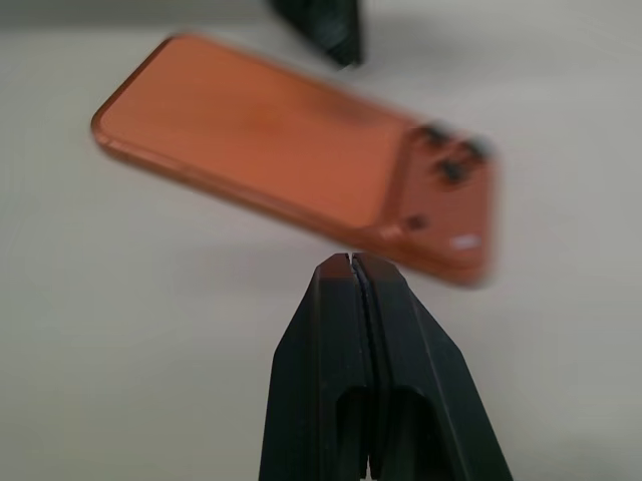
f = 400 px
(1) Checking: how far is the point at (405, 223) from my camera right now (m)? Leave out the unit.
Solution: 0.154
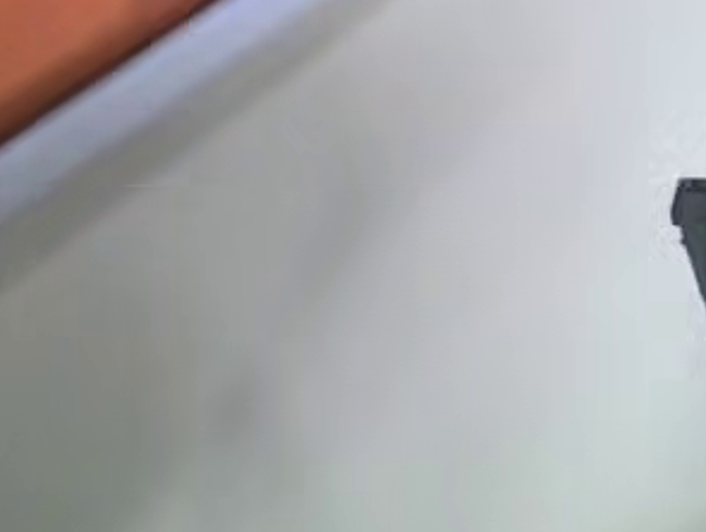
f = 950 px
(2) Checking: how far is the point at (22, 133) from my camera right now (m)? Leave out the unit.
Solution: 0.160
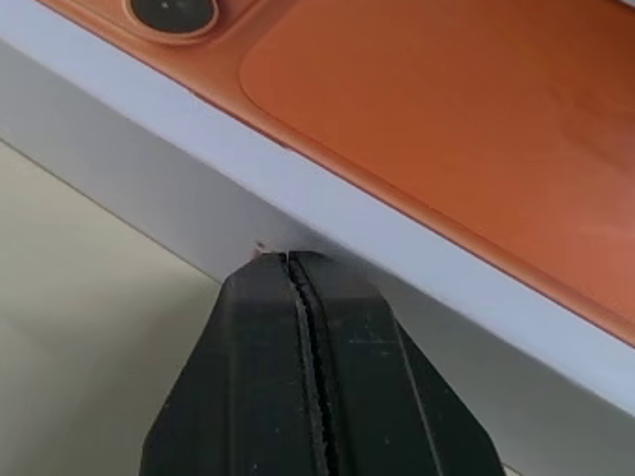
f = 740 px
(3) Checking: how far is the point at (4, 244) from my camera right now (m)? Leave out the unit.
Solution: 0.105
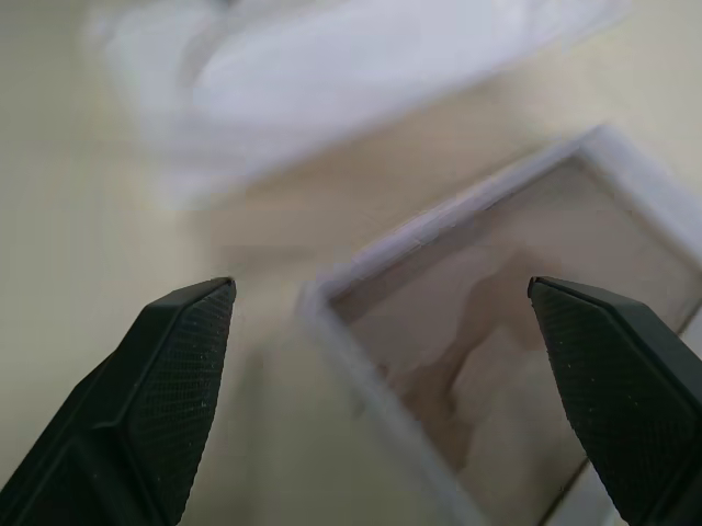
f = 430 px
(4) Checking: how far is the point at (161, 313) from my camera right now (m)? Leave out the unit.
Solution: 0.072
